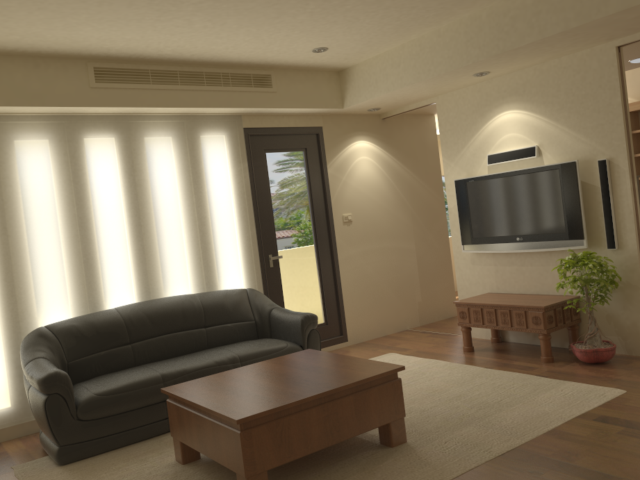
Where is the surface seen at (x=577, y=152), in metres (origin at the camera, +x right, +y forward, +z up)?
(2.24, 5.39, 0.76)

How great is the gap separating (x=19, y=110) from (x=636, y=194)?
16.6ft

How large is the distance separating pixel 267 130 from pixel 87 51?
2.06 m

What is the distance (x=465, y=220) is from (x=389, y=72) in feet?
5.51

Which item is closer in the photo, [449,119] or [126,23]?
[126,23]

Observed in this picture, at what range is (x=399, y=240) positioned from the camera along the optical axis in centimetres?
744

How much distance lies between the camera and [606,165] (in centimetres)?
516

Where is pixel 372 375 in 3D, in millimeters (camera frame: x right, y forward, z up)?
(317, 3710, -813)

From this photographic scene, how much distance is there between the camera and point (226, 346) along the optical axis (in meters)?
5.26

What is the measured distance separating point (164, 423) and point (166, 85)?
114 inches

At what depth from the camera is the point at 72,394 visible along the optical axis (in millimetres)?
4184

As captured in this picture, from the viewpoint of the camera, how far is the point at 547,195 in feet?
18.2

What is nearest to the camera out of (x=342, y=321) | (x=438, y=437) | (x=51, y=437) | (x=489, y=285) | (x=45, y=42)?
(x=438, y=437)

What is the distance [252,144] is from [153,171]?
44.6 inches

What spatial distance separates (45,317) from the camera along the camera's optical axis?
506 cm

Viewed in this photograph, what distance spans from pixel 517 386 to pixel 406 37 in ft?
10.4

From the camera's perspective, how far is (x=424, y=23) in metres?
5.25

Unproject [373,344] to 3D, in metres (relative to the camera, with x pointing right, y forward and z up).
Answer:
(0.59, 6.86, -1.16)

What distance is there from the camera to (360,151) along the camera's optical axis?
7142mm

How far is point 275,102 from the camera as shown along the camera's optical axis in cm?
613

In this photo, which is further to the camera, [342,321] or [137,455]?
[342,321]

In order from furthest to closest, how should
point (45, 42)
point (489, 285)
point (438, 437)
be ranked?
point (489, 285)
point (45, 42)
point (438, 437)

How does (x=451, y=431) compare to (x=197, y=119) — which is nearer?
(x=451, y=431)
